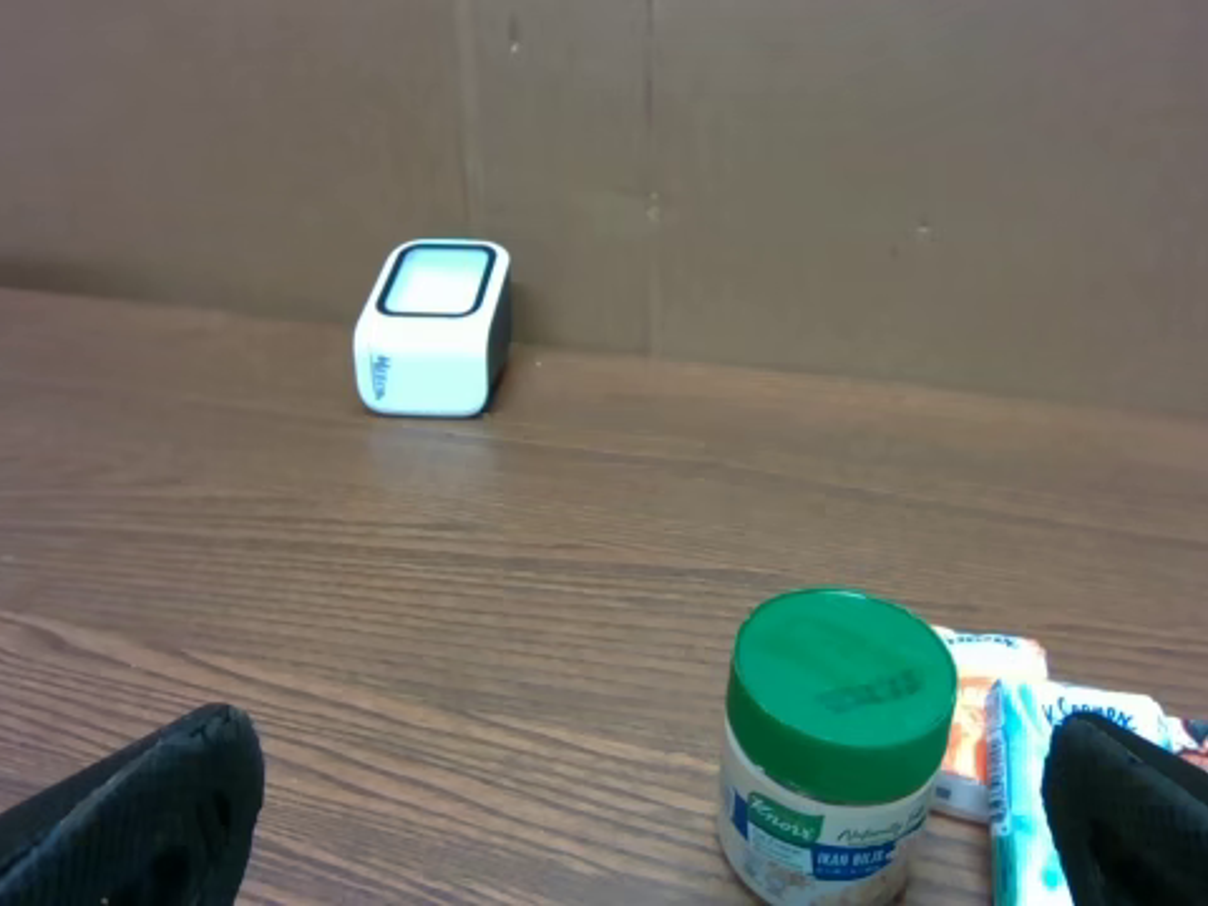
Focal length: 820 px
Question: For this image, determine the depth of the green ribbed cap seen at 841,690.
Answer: Roughly 227 millimetres from the viewpoint.

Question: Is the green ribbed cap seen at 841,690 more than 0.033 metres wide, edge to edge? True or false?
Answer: True

